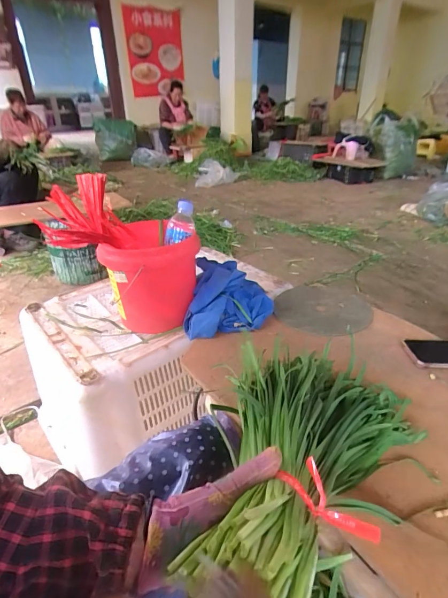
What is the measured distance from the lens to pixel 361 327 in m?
0.717

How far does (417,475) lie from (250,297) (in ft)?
1.425

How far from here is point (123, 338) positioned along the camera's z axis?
75.4 cm

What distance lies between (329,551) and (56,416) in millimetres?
804

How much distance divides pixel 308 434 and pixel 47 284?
5.628 feet

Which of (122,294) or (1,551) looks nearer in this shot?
(1,551)

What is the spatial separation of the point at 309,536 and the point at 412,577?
166 millimetres

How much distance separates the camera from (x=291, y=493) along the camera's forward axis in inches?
11.67

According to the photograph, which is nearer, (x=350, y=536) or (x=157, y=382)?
(x=350, y=536)

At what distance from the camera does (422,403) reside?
550mm

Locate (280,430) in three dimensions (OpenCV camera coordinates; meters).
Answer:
(0.061, 0.143, 0.380)

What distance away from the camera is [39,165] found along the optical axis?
2.415 metres

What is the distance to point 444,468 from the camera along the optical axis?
443 mm

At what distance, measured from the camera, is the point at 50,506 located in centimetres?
28.2

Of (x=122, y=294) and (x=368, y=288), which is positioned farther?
(x=368, y=288)

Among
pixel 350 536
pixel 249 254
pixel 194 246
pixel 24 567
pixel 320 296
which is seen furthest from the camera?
pixel 249 254

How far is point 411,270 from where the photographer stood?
1876 mm

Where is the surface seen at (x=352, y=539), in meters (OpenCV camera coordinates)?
(0.139, 0.262, 0.383)

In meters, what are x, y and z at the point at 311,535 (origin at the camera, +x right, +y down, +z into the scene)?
(0.069, 0.186, 0.276)

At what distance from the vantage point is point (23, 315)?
836mm

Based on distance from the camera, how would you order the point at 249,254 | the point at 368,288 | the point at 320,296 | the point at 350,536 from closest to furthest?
the point at 350,536
the point at 320,296
the point at 368,288
the point at 249,254

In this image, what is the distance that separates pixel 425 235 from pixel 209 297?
7.331 feet

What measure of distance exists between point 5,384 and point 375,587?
1172mm
